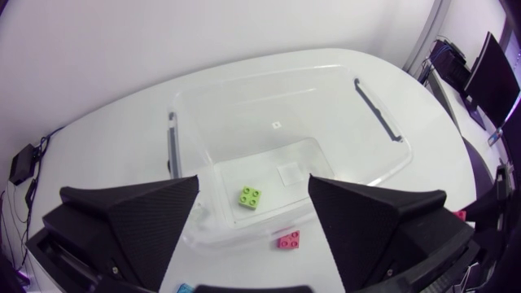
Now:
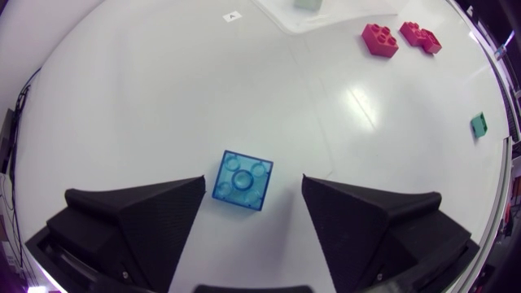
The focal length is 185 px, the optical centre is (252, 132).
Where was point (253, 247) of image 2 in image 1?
out of view
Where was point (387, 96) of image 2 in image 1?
[274, 274]
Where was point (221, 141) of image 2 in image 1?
[182, 276]
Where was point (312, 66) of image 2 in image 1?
[231, 254]
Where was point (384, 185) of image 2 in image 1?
out of view
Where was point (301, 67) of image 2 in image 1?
[225, 253]
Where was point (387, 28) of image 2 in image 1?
[297, 232]
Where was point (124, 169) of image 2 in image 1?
hidden
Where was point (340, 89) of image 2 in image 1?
[242, 268]
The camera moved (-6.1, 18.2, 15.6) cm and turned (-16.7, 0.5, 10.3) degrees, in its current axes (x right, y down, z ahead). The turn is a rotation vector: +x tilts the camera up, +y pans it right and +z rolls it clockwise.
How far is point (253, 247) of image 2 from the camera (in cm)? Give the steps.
Same point in image 1: out of view, so can't triangulate
Depth: about 11.1 cm
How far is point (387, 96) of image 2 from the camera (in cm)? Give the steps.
Same point in image 1: (274, 274)
Lens distortion: too large to triangulate
Depth: about 13.9 cm
